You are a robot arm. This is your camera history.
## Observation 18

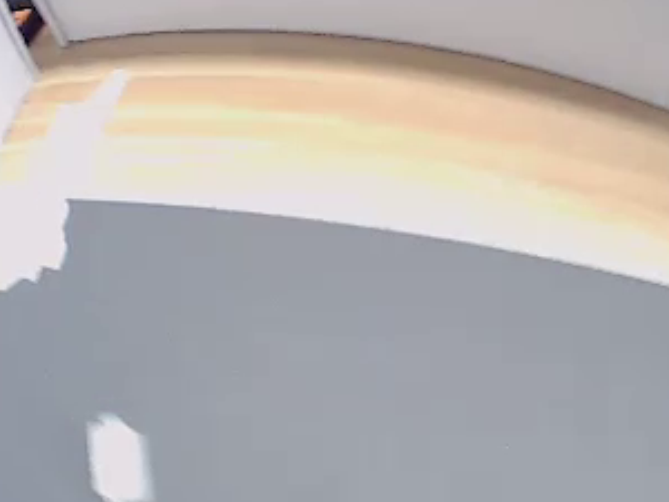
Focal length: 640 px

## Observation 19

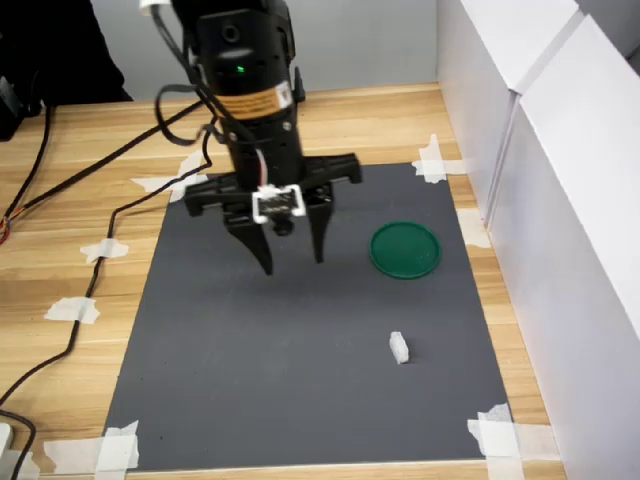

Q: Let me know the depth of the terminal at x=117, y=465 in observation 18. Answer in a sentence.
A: It's 18.7 centimetres away.
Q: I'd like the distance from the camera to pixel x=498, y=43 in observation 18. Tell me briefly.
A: 25.8 centimetres, roughly.
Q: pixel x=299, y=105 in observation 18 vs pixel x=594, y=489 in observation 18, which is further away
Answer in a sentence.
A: Pixel x=299, y=105 in observation 18 lies farther out.
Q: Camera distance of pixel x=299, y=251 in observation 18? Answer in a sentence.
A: The depth is 23.4 centimetres.
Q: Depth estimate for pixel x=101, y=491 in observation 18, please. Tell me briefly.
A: Maybe 20.1 centimetres.
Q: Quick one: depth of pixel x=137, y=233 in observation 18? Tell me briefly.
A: About 24.3 centimetres.
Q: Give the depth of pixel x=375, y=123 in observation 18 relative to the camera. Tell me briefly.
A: Roughly 25.7 centimetres.
